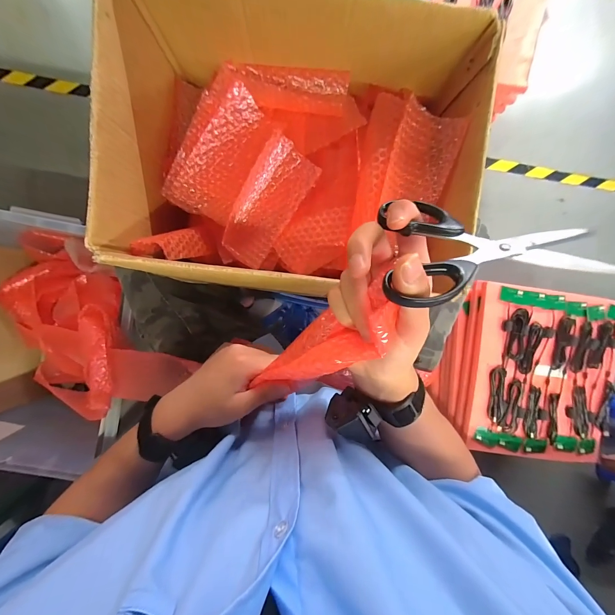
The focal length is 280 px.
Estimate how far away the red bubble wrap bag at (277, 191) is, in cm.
38.9
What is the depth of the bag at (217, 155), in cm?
39.2
